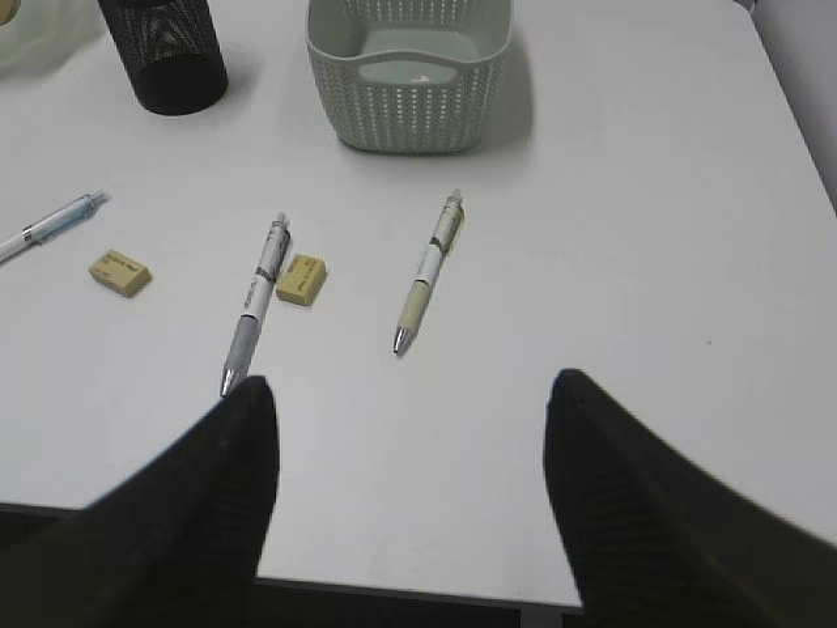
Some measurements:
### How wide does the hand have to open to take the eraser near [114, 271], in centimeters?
2.3cm

